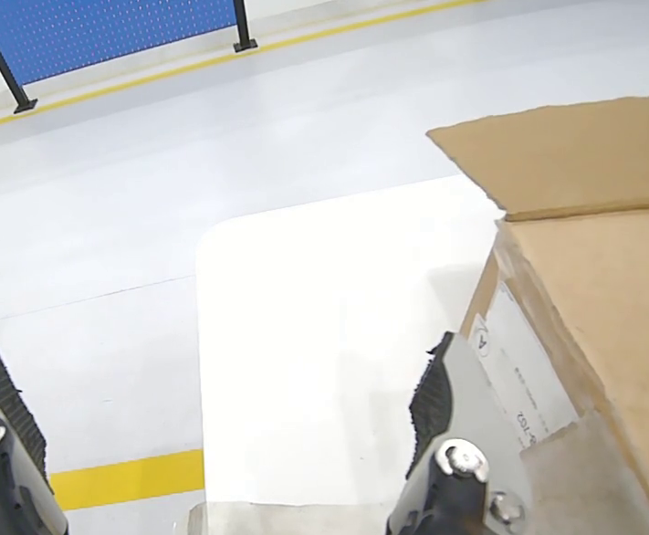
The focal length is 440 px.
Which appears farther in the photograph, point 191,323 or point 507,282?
point 191,323

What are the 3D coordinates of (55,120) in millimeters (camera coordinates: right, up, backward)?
(-1524, 877, -2310)

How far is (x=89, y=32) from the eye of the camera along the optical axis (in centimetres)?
238.5

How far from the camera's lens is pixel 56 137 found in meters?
2.148

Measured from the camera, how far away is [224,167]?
5.988 feet

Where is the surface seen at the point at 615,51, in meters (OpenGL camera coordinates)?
(1.271, 0.949, -2.286)

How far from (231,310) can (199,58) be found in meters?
2.730

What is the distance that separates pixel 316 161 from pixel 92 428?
1.285m

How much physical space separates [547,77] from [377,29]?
98.4cm

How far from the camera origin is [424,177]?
5.559 ft

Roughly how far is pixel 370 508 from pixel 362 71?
233.2 centimetres

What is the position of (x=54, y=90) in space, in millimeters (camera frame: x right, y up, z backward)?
(-1658, 1135, -2512)

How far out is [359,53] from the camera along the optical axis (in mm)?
2478

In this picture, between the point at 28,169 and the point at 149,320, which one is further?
the point at 28,169

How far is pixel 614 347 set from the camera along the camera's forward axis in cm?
17.4

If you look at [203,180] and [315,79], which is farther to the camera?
[315,79]

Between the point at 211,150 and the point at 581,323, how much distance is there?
192.7 cm

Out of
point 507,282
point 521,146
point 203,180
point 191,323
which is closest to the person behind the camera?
point 507,282

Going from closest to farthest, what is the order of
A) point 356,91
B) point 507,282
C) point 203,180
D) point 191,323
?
point 507,282
point 191,323
point 203,180
point 356,91

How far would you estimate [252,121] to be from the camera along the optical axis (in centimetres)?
207.1

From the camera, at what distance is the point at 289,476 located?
29.1 centimetres

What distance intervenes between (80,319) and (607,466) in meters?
1.404

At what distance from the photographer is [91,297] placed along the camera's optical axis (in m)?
1.332
